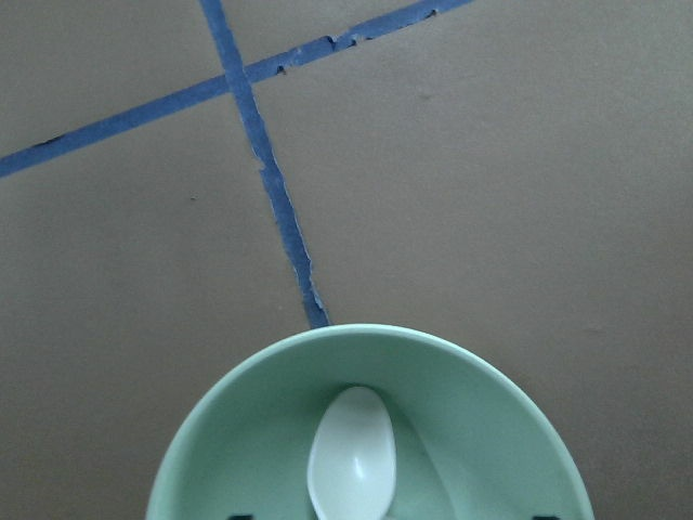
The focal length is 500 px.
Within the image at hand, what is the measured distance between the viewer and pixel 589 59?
227 mm

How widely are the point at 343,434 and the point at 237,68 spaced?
17.3 cm

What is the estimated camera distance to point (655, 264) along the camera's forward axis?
8.25 inches

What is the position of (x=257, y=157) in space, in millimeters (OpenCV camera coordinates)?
(-41, -47, 231)

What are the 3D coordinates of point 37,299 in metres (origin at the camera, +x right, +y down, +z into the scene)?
(-0.142, 0.019, 0.228)

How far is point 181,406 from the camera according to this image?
0.705 ft

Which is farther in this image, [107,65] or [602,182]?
[107,65]

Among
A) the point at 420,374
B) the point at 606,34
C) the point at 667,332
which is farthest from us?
the point at 606,34

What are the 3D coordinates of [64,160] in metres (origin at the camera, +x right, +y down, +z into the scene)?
(-0.135, -0.047, 0.238)

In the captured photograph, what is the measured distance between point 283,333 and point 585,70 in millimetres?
180

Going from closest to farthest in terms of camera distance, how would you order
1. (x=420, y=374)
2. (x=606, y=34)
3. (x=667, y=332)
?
(x=420, y=374), (x=667, y=332), (x=606, y=34)

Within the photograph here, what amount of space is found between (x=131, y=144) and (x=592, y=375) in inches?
9.04

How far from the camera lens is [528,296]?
21.1 cm

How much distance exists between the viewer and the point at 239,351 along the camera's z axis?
21.7cm

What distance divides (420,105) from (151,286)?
0.484ft

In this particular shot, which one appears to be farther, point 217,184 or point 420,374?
point 217,184

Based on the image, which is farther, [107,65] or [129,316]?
[107,65]

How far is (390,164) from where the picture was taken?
22.6cm

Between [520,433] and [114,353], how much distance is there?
0.171 m

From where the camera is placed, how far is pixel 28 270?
0.231m

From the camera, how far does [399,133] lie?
22.8 cm

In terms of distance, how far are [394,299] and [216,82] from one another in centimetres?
13.3

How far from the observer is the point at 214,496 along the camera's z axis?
17.5 centimetres
